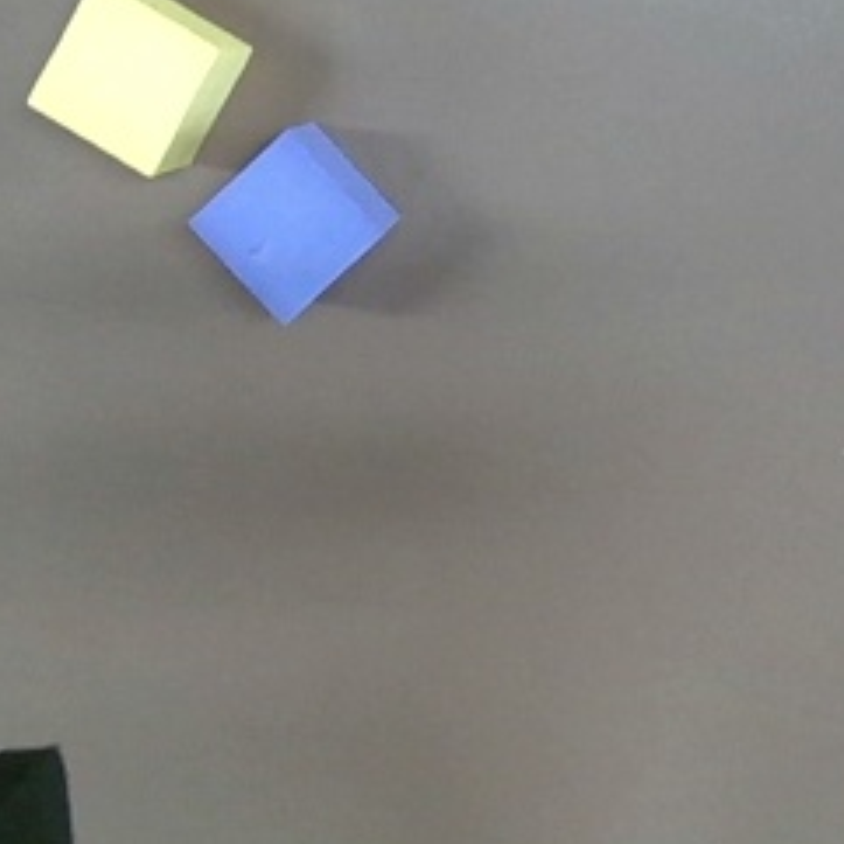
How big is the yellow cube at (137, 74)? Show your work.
Real size ≈ 7.0 cm
Endpoints: (65, 34), (215, 117)
Apparent size = sqrt((215 - 65)^2 + (117 - 34)^2) = 171 px
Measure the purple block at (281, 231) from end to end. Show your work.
Real size ≈ 6.7 cm
Endpoints: (238, 274), (352, 165)
Apparent size = sqrt((352 - 238)^2 + (274 - 165)^2) = 158 px
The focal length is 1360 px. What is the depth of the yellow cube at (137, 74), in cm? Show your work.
Depth = focal length * real size / apparent size = 1360 * 7.0 / 171 = 55.7 cm
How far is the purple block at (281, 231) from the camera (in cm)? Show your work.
Depth = focal length * real size / apparent size = 1360 * 6.7 / 158 = 57.7 cm
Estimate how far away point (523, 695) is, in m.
0.669
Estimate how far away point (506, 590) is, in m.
0.660
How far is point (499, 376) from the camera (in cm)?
64.2
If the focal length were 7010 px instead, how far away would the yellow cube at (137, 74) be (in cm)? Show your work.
Depth = focal length * real size / apparent size = 7010 * 7.0 / 171 = 287.0 cm
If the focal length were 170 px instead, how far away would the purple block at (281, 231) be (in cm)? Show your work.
Depth = focal length * real size / apparent size = 170 * 6.7 / 158 = 7.2 cm
